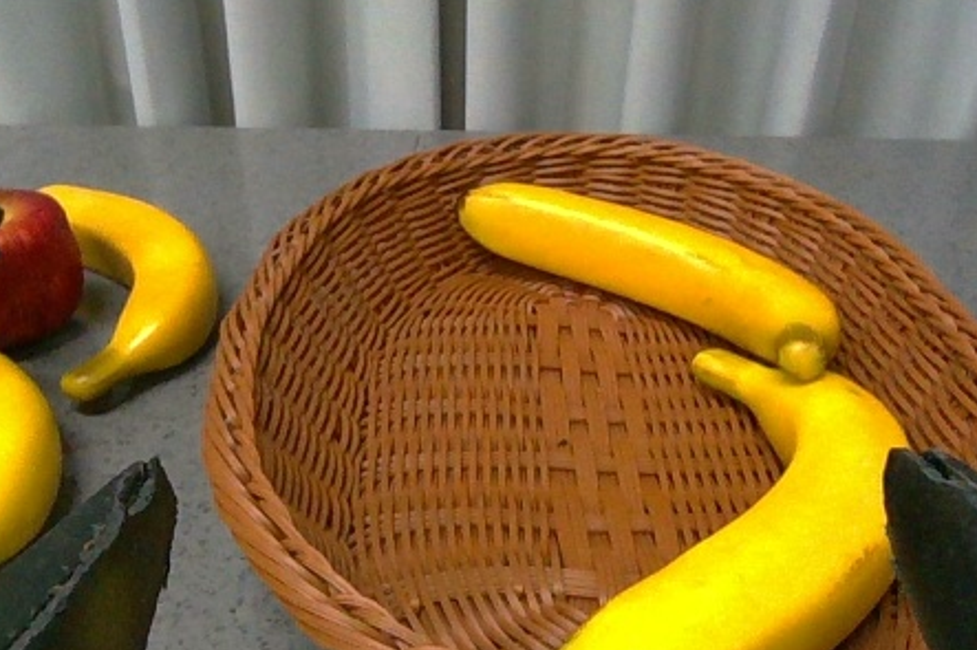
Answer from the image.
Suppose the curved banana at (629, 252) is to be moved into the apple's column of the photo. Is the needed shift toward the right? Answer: No.
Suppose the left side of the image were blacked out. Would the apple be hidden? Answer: Yes.
